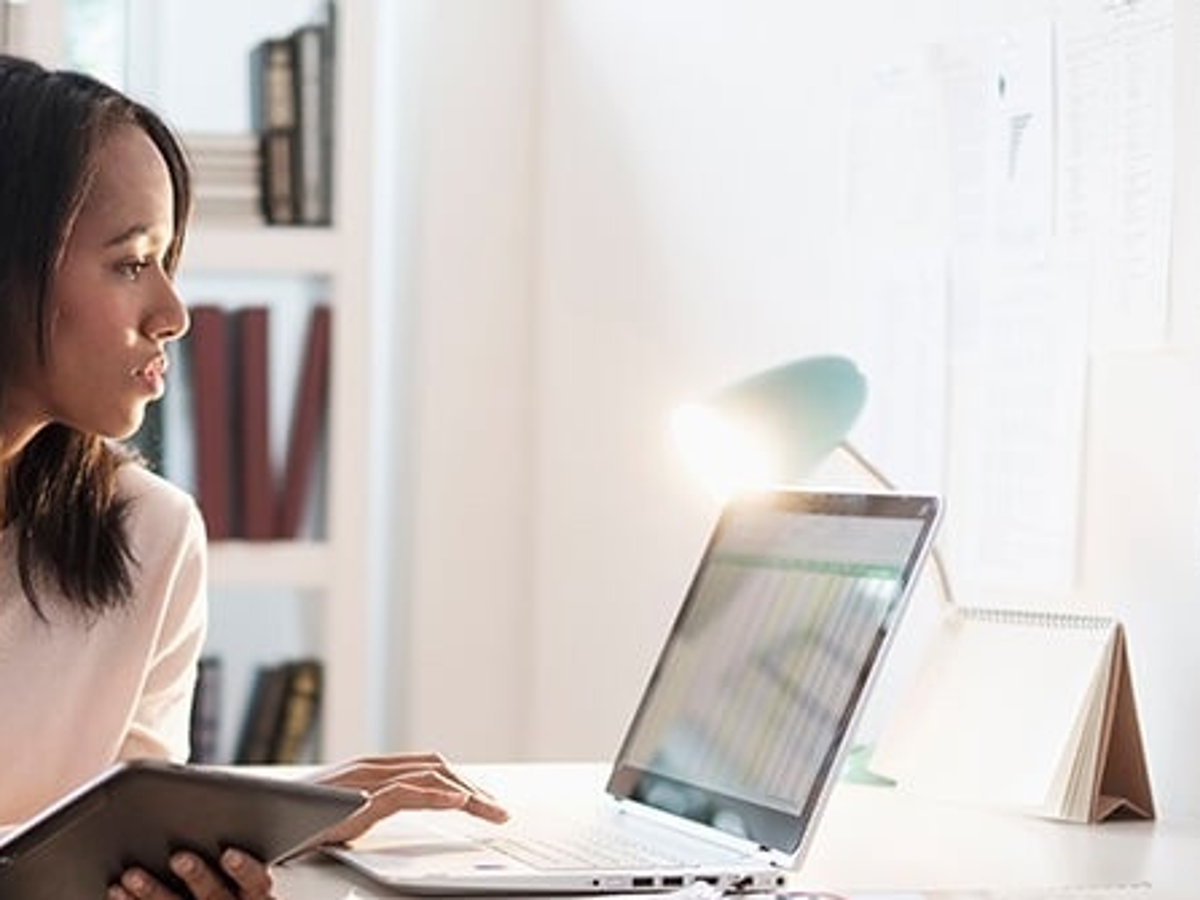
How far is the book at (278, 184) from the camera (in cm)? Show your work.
Edge pixels: (278, 129), (280, 226)
Physical span ≈ 11.5 cm
Span in pixels = √((280 - 278)² + (226 - 129)²) = 97 px
Focal length ≈ 2740 px
Distance = focal length × physical span / span in pixels = 2740 × 11.5 / 97 = 324.8 cm
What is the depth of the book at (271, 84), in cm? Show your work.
Edge pixels: (272, 37), (276, 130)
Physical span ≈ 11.0 cm
Span in pixels = √((276 - 272)² + (130 - 37)²) = 93 px
Distance = focal length × physical span / span in pixels = 2740 × 11.0 / 93 = 324.1 cm
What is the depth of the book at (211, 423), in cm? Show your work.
Edge pixels: (206, 306), (217, 540)
Physical span ≈ 28.0 cm
Span in pixels = √((217 - 206)² + (540 - 306)²) = 234 px
Distance = focal length × physical span / span in pixels = 2740 × 28.0 / 234 = 327.9 cm
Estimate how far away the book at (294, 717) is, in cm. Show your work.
Edge pixels: (311, 658), (290, 764)
Physical span ≈ 13.1 cm
Span in pixels = √((311 - 290)² + (764 - 658)²) = 108 px
Distance = focal length × physical span / span in pixels = 2740 × 13.1 / 108 = 332.4 cm
